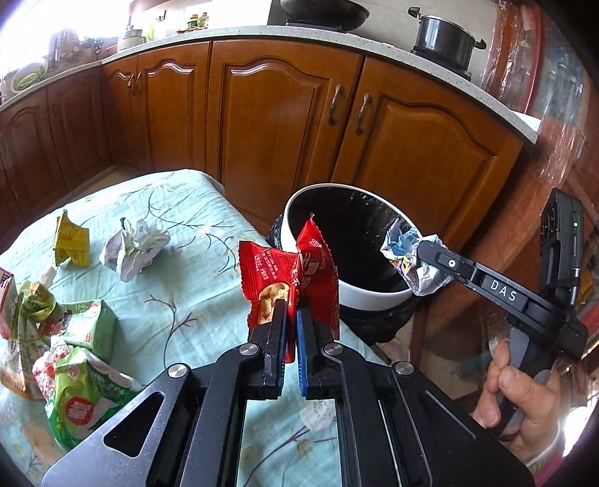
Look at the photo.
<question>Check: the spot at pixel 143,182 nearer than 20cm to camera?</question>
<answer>nope</answer>
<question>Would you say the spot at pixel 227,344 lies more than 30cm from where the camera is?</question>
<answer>nope</answer>
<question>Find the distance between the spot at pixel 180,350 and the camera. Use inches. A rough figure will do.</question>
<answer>The estimated depth of the spot at pixel 180,350 from the camera is 7in.</answer>
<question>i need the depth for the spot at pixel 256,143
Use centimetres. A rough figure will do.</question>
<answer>The distance between the lens and the spot at pixel 256,143 is 64cm.</answer>
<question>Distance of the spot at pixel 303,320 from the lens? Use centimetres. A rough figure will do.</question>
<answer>The spot at pixel 303,320 sits 9cm from the camera.</answer>
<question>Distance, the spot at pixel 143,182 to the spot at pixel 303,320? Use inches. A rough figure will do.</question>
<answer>The spot at pixel 143,182 and the spot at pixel 303,320 are 14in apart.</answer>
